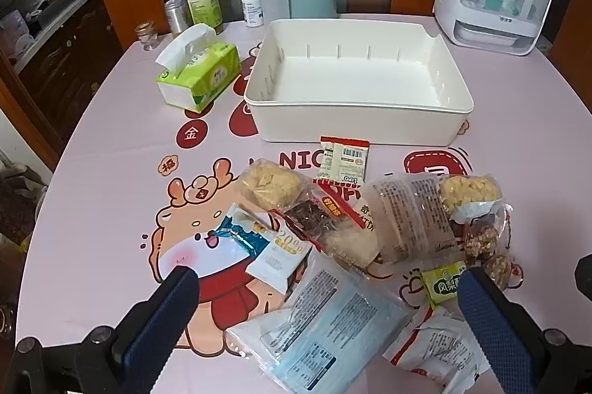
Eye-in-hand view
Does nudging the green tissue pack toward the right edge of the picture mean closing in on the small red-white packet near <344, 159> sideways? yes
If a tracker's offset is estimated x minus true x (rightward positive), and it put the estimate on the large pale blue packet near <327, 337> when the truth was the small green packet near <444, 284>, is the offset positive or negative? negative
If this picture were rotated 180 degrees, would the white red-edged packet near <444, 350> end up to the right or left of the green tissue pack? left
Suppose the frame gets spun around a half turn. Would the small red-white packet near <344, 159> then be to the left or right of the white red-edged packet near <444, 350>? right
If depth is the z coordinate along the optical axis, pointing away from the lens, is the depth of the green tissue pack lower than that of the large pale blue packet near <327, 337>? no
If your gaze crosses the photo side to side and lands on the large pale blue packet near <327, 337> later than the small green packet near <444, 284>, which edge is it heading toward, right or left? left
